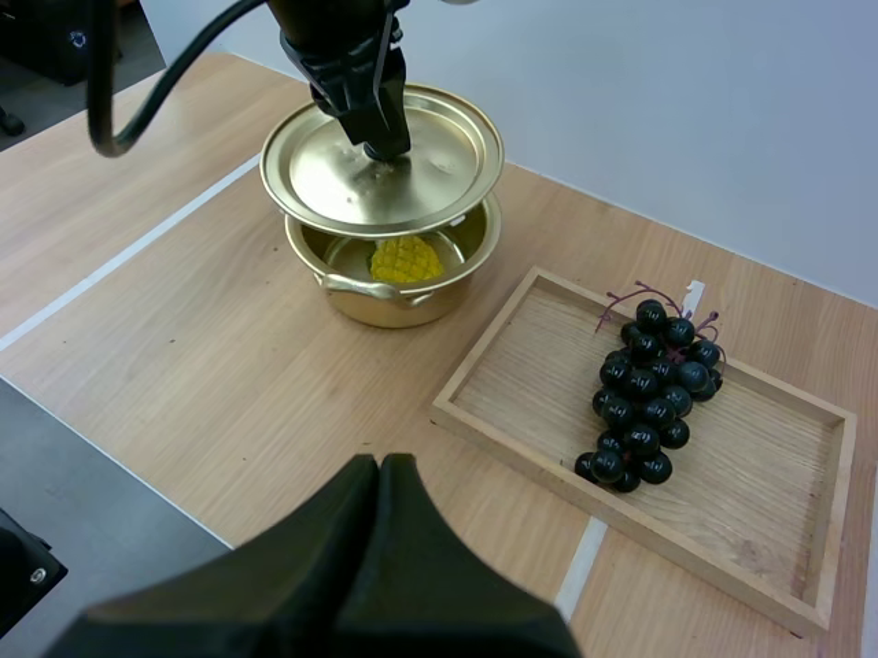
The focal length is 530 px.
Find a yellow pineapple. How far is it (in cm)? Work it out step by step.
Location: (404, 258)
Opposite edges: (371, 260), (442, 260)
Span in the image = 442 - 371 = 71 px
Real span ≈ 5.5 cm
Distance from the camera = focal length * real span / span in the image = 530 * 5.5 / 71 = 41.1 cm
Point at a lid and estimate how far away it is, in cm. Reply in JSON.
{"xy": [382, 167], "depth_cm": 36.9}
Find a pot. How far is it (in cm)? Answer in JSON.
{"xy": [398, 295], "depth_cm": 35.4}
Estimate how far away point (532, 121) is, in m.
0.524
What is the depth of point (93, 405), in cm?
37.9
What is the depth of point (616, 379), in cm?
35.7
